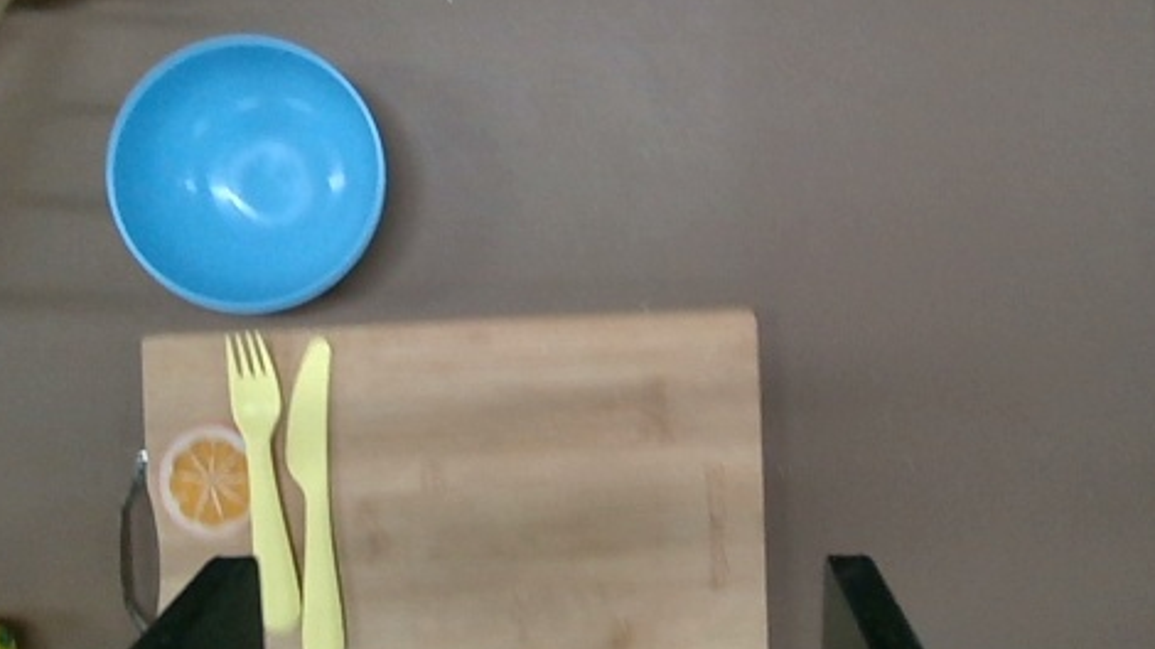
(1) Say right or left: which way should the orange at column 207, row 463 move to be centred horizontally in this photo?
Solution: right
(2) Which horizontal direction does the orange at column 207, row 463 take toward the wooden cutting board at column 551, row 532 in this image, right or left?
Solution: right
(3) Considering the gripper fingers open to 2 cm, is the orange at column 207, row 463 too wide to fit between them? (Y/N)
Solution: Y.
